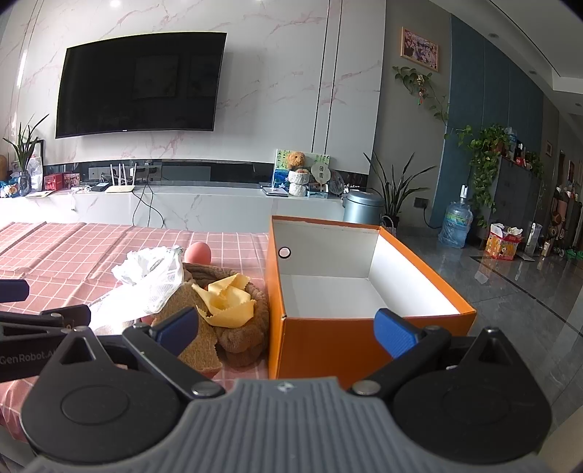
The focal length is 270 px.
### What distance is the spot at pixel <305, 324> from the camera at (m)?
Roughly 0.215 meters

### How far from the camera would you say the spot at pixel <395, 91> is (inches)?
Roughly 70.8 inches

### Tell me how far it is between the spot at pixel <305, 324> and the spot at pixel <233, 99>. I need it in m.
Roughly 1.785 meters

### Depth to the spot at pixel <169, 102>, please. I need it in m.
Roughly 1.445 meters

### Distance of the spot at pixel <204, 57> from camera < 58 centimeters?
No

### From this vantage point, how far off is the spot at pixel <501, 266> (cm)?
Roughly 185.2 centimeters

